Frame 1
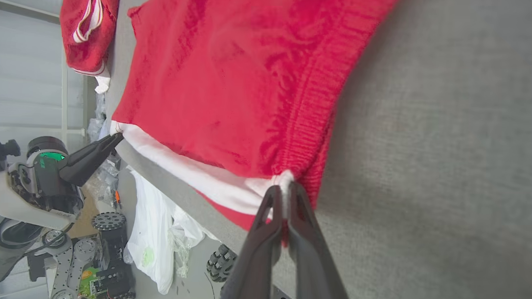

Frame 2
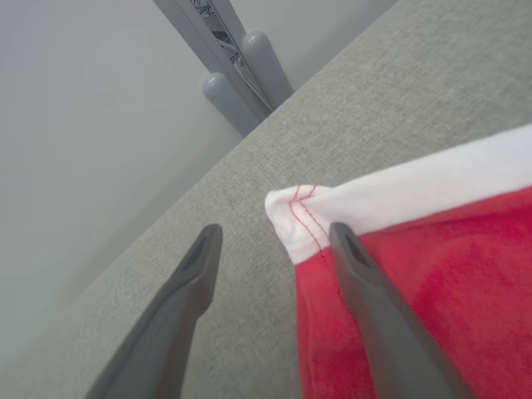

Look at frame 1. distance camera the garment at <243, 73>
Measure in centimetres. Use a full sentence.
The garment at <243, 73> has a depth from the camera of 14.3 cm.

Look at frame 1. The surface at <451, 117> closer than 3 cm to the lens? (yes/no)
no

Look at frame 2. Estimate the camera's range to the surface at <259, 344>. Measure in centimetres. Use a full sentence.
The distance from the camera to the surface at <259, 344> is 10.5 cm.

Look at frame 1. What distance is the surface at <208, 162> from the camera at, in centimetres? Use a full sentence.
Looking through the camera, the surface at <208, 162> is about 17.9 cm away.

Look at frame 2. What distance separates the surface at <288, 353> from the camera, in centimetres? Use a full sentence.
The surface at <288, 353> is at a depth of 9.9 cm.

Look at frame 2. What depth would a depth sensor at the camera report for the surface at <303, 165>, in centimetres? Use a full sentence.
Along the camera's viewing axis, the surface at <303, 165> is 13.3 cm out.

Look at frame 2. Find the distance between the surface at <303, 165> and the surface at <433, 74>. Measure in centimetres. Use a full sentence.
From the surface at <303, 165> to the surface at <433, 74> it is 7.4 cm.

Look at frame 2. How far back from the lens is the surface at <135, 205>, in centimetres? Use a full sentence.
Relative to the camera, the surface at <135, 205> sits at a depth of 43.9 cm.

